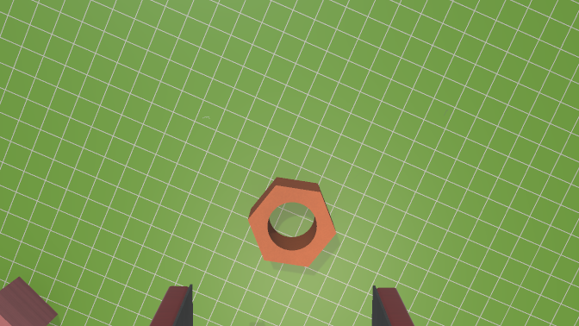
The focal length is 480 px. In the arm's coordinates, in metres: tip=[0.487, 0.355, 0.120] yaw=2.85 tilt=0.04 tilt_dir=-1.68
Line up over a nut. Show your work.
Nut: at (286, 245)
Going straight down, the gripper lands at: (284, 223)
Gap right in the image ≈ 0.001 m
Gap up in the image ≈ -0.007 m
Image right, in the arm's axes = (cos(yaw), sin(yaw)) = (cos(2.85), sin(2.85)) = (-0.958, 0.287)
Image up, in the arm's axes = (-sin(yaw), cos(yaw)) = (-0.287, -0.958)
Move = gap right × image right + gap up × image up = 0.001 × (-0.958, 0.287) + (-0.007) × (-0.287, -0.958) = (0.001, 0.007) m
Goal = tip + move = (0.487, 0.355) + (0.001, 0.007) = (0.488, 0.362) m
Length of the move = √(0.001² + 0.007²) = 0.007 m
Lined up already (within 0.02 m)? 0.007 < 0.02, so yes
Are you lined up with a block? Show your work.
Block: at (12, 310)
Going straight down, the gripper lands at: (284, 223)
Gap right in the image ≈ -0.137 m
Gap up in the image ≈ -0.039 m
Image right, in the arm's axes = (cos(yaw), sin(yaw)) = (cos(2.85), sin(2.85)) = (-0.958, 0.287)
Image up, in the arm's axes = (-sin(yaw), cos(yaw)) = (-0.287, -0.958)
Move = gap right × image right + gap up × image up = -0.137 × (-0.958, 0.287) + (-0.039) × (-0.287, -0.958) = (0.142, -0.002) m
Goal = tip + move = (0.487, 0.355) + (0.142, -0.002) = (0.629, 0.353) m
Length of the move = √(0.142² + (-0.002)²) = 0.142 m
Lined up (within 0.02 m)? 0.142 ≥ 0.02, so no
